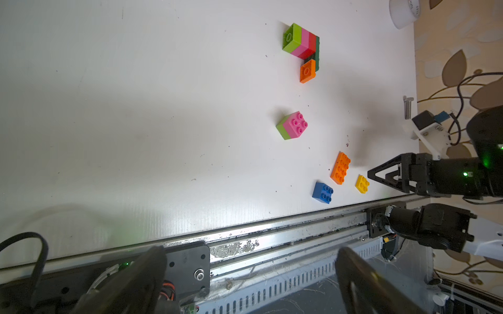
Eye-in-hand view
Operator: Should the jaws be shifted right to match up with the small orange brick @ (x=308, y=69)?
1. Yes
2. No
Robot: 1.
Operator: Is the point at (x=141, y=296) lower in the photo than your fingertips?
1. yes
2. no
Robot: 1.
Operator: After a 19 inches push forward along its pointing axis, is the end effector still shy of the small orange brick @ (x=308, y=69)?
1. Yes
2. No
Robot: 2.
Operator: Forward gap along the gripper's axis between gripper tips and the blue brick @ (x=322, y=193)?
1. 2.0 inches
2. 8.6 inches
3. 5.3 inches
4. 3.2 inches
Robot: 2.
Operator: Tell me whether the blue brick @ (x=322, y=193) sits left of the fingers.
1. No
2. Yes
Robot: 1.
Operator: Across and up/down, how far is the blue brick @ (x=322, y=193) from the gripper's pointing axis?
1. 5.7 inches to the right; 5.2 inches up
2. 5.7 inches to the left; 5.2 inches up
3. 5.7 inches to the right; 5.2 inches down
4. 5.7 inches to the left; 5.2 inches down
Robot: 3.
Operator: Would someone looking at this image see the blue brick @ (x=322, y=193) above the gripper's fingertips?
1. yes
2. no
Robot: 1.
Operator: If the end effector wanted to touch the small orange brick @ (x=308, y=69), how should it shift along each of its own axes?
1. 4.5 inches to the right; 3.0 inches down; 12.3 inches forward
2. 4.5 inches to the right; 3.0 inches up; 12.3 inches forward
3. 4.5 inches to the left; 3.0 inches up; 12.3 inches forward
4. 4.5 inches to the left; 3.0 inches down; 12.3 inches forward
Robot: 2.
